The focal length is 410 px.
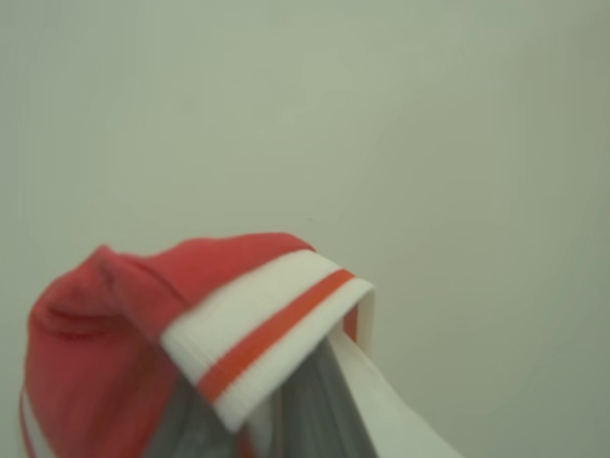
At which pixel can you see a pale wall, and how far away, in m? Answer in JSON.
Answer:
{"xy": [244, 86], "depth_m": 0.595}

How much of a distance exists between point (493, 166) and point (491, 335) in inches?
11.37

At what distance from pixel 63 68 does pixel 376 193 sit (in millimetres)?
481

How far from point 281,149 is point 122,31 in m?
0.271

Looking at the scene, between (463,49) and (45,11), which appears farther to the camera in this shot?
(463,49)

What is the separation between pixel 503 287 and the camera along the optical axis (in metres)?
0.710

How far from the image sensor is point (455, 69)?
27.20 inches

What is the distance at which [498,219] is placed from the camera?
716mm

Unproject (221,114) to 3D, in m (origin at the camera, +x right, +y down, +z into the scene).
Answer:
(-0.123, -0.167, 0.585)

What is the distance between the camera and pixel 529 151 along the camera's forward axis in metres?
0.740

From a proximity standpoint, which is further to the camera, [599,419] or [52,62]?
[599,419]

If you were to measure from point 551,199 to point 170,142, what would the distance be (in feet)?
2.177

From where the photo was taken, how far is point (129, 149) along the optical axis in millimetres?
548

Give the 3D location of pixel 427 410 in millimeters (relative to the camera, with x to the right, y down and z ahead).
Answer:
(197, 293, 649)

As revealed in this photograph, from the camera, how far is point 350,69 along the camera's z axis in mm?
644

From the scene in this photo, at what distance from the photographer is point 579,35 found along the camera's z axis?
30.27 inches

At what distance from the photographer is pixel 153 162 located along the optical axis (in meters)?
0.556

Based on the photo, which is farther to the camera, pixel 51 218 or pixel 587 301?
pixel 587 301
